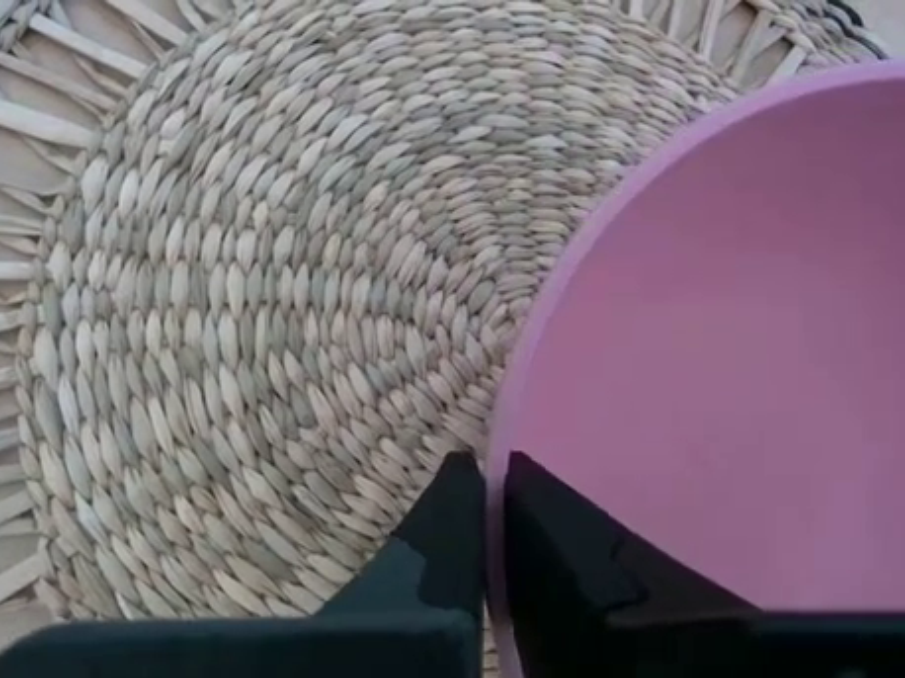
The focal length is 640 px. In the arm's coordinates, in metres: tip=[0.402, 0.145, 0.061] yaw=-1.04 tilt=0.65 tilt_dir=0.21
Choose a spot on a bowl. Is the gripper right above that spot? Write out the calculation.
Bowl: pixel (777, 384)
Going straight down, the gripper lands at: (412, 493)
Error right in the image ≈ 0.070 m
Error up in the image ≈ 0.021 m
Image right, in the arm's axes = (cos(yaw), sin(yaw)) = (cos(-1.04), sin(-1.04)) = (0.506, -0.862)
Image up, in the arm's axes = (-sin(yaw), cos(yaw)) = (0.862, 0.506)
Move = error right × image right + error up × image up = 0.070 × (0.506, -0.862) + 0.021 × (0.862, 0.506) = (0.054, -0.050) m
Goal = tip + move = (0.402, 0.145) + (0.054, -0.050) = (0.456, 0.095) m
Distance to move = √(0.054² + (-0.050)²) = 0.074 m
Lined up (within 0.02 m)? 0.074 ≥ 0.02, so no
